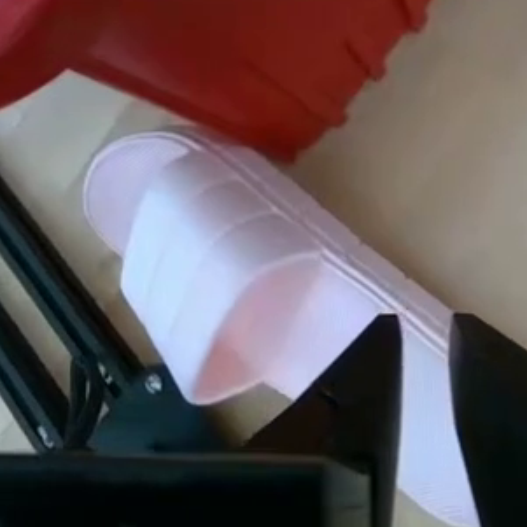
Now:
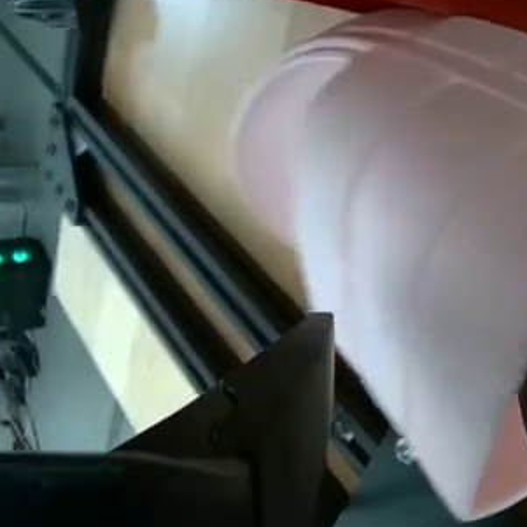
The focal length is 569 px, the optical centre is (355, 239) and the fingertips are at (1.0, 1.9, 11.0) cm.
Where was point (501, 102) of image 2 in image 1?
[253, 198]
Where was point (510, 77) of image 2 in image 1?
[259, 189]
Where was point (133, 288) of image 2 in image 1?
out of view
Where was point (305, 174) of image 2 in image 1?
[147, 204]
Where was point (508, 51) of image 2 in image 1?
[262, 171]
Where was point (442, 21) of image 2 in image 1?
[235, 146]
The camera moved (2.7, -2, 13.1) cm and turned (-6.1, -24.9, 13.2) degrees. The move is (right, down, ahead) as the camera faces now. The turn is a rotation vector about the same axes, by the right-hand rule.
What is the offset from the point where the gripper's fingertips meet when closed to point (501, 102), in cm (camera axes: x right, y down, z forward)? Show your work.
Same point in image 1: (253, 198)
Lens distortion: small, but the parallax is too slight for a reliable depth
Depth: about 10.2 cm
Right of the camera = (x - centre x) * depth / focal length = (501 - 355) * 10.2 / 569 = 2.6 cm
Down from the camera = (y - centre y) * depth / focal length = (102 - 239) * 10.2 / 569 = -2.5 cm
Offset = (right, down, depth) - fingertips = (2.6, -2.5, 10.2) - (1.0, 1.9, 11.0) = (1.6, -4.4, -0.8) cm
Between the fingers? no
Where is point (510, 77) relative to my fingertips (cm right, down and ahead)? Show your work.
Same point in image 1: (259, 189)
Lens distortion: small
With the camera's turn undone = (259, 189) rotated by (6.1, 24.9, -13.2) degrees = (493, 120)
Shift in y = 120 - 77 = 43 px
Pixels from centre = 120 - 239 = -119 px
Depth = (focal length * move down - pixels from centre * move ahead) / shift = (569 * (-2) - (-119) * 13.1) / 43 = (-1138 - (-1558.9)) / 43 = 420.9 / 43 = 9.8 cm
Right of the camera = (x - centre x) * depth / focal length = (510 - 355) * 9.8 / 569 = 2.7 cm
Down from the camera = (y - centre y) * depth / focal length = (77 - 239) * 9.8 / 569 = -2.8 cm
Offset = (right, down, depth) - fingertips = (2.7, -2.8, 9.8) - (1.0, 1.9, 11.0) = (1.7, -4.7, -1.2) cm
Between the fingers? no
